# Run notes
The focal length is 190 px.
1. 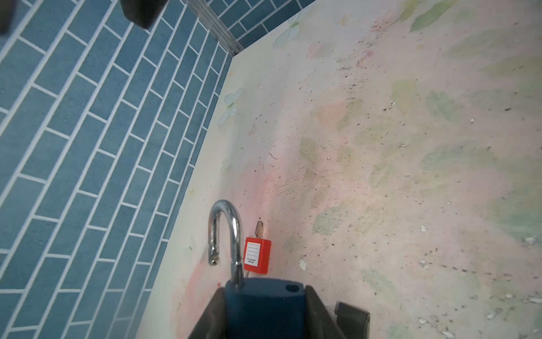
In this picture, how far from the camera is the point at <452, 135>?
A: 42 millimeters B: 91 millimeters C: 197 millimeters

C

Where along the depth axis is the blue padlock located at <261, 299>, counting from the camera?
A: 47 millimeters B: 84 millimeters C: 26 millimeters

B

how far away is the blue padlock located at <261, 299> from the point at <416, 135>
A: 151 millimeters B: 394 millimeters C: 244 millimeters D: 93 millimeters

C

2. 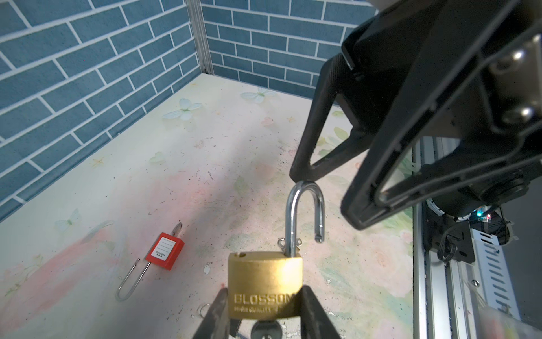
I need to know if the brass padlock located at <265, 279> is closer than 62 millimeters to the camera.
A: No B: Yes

A

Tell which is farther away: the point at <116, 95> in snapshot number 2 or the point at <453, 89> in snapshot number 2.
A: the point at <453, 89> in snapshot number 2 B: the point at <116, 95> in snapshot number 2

B

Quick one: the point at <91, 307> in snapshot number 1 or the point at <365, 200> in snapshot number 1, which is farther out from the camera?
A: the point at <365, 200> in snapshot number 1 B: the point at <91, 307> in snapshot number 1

B

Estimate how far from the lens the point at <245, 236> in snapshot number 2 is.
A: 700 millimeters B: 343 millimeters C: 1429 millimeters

B

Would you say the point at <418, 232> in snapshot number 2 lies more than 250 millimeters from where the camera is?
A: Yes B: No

A

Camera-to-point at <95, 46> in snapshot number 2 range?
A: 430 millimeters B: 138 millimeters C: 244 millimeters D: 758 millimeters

A

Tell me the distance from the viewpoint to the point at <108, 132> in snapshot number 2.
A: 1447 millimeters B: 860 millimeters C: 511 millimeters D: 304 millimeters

C

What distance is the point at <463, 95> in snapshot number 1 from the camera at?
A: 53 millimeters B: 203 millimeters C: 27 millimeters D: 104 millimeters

B

